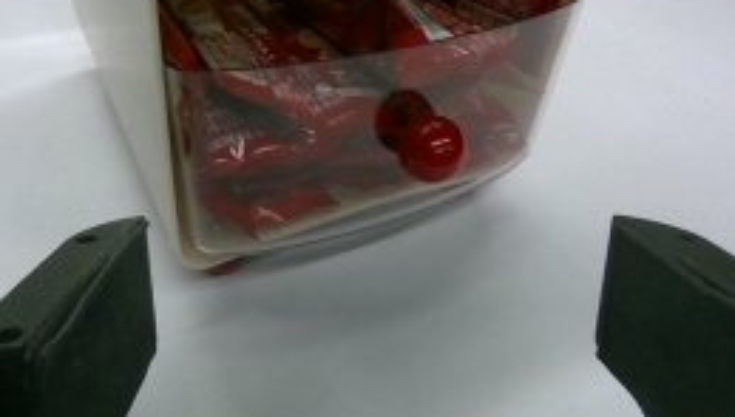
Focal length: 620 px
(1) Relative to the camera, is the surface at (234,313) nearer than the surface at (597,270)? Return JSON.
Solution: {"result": true}
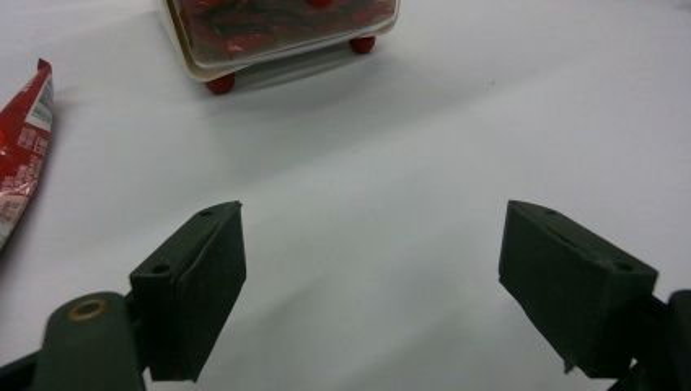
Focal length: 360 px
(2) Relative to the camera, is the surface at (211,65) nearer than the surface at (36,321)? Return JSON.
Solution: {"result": false}
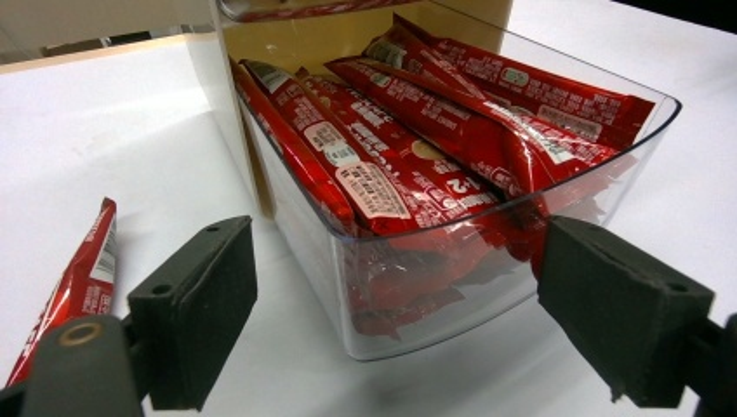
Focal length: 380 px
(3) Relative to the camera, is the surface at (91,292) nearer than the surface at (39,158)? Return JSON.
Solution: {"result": true}
